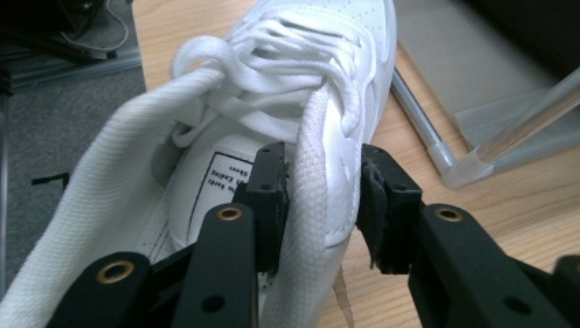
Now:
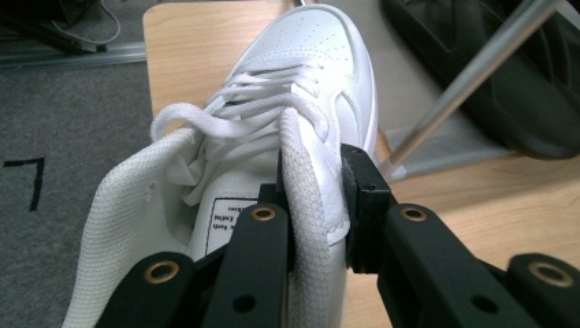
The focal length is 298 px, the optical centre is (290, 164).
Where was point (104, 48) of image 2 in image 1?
[114, 54]
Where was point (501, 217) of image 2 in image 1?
out of view
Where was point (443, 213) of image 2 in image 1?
[550, 218]
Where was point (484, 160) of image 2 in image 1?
out of view
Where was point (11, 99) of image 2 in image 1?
[32, 116]
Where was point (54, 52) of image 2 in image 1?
[66, 64]
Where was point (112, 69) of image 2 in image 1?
[124, 74]
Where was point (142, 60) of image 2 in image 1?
hidden
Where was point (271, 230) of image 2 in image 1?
on the gripper
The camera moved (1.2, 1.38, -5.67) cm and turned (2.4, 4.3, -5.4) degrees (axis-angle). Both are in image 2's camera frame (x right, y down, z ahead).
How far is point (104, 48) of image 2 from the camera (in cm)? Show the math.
Match in image 1: (114, 54)
Lens distortion: small
Corrected for the turn = (114, 54) rotated by (-2.4, -4.3, 5.4) degrees = (97, 46)
Parallax in x = 97 − 104 = -7 px, too small to triangulate
Estimated depth ≈ 108.8 cm
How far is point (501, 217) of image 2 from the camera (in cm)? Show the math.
Match in image 1: out of view, so can't triangulate
Estimated depth ≈ 24.5 cm
